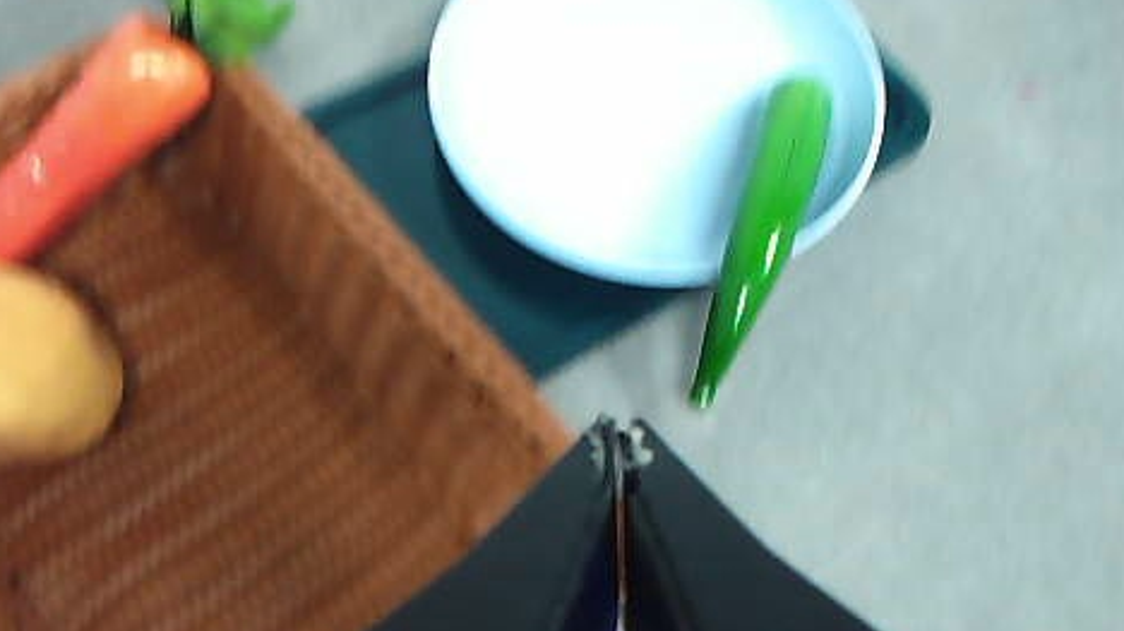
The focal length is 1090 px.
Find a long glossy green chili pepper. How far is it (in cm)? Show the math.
Position in the image: (798, 116)
Edges: (732, 235), (790, 251)
Span in the image = sqrt((790 - 732)**2 + (251 - 235)**2) = 60 px
Real span ~ 2.4 cm
Distance = focal length * real span / span in the image = 1090 * 2.4 / 60 = 43.6 cm
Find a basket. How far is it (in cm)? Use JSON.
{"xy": [327, 428], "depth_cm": 40.4}
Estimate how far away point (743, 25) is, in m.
0.523
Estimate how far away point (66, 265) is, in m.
0.426
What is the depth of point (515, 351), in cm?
43.0
